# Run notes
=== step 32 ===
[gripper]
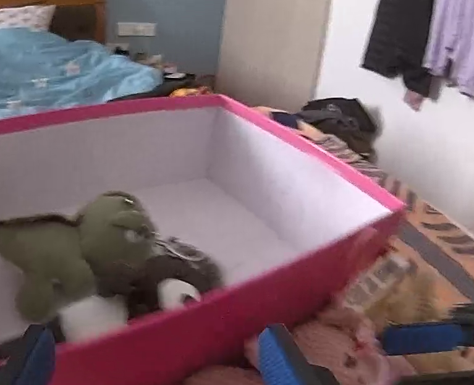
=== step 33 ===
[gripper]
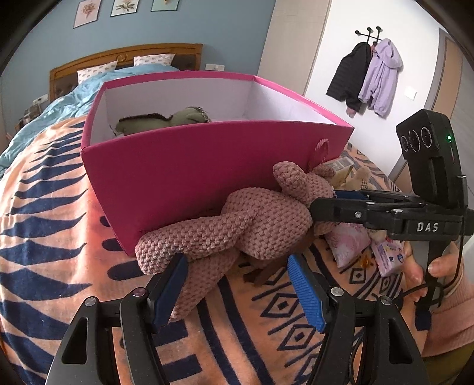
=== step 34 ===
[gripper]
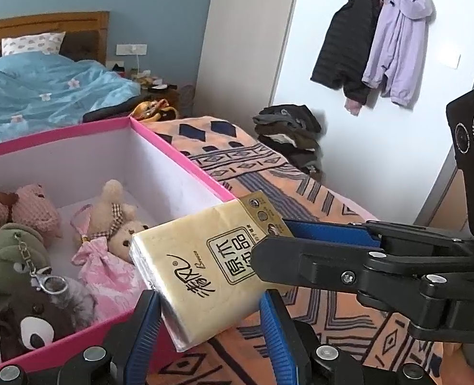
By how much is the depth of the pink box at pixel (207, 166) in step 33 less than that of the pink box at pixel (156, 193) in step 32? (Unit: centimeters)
29.4 centimeters

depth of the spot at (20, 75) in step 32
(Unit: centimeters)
128.9 centimeters

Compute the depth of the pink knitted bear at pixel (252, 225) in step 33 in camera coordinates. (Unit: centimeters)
12.3 centimeters

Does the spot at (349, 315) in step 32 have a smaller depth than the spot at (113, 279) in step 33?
no

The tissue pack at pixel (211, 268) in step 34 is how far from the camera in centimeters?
12.1 centimeters

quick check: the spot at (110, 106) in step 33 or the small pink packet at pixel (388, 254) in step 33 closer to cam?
the small pink packet at pixel (388, 254) in step 33

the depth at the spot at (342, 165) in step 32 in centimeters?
32.3 centimeters

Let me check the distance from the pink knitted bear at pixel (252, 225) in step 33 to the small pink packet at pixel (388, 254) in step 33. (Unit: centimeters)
18.7 centimeters

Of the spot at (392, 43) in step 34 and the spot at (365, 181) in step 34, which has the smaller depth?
the spot at (392, 43) in step 34

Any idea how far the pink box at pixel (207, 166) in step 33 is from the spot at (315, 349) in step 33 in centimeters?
16.4 centimeters

